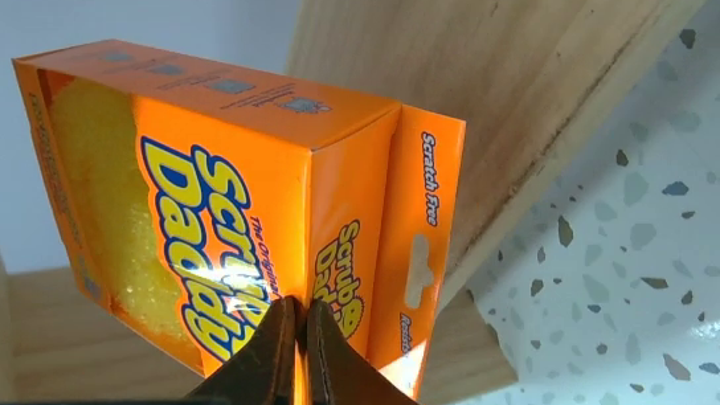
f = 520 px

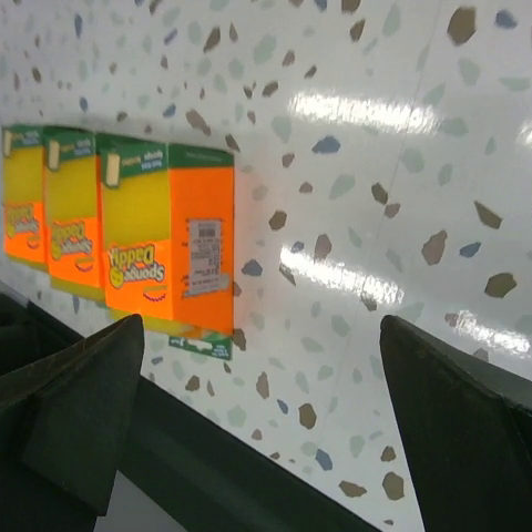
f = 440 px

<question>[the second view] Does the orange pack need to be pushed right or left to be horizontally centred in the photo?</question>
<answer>right</answer>
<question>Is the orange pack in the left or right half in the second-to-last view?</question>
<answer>left</answer>
